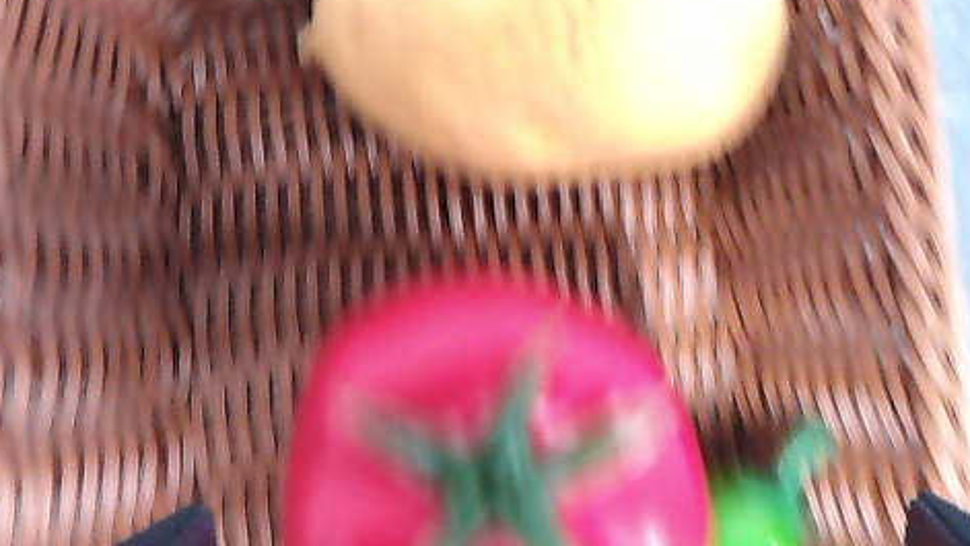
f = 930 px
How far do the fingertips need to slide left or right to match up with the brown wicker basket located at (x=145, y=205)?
Left by 97 millimeters.
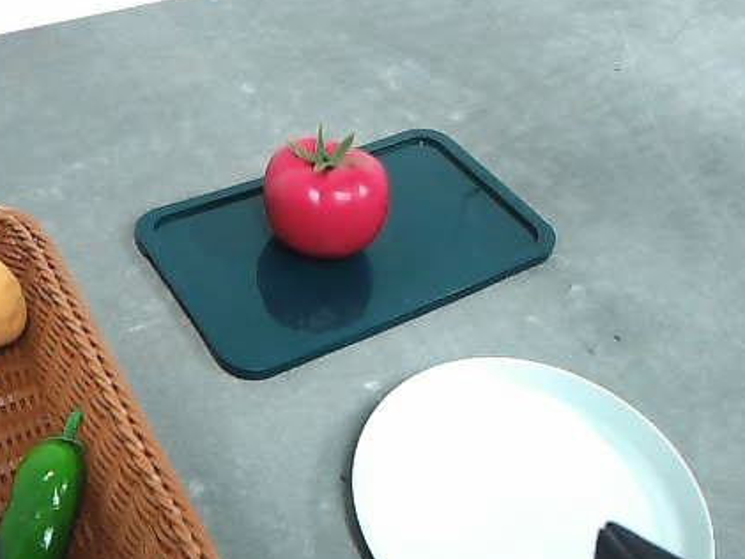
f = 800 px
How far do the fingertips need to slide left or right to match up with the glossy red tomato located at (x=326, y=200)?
Right by 14 millimeters.
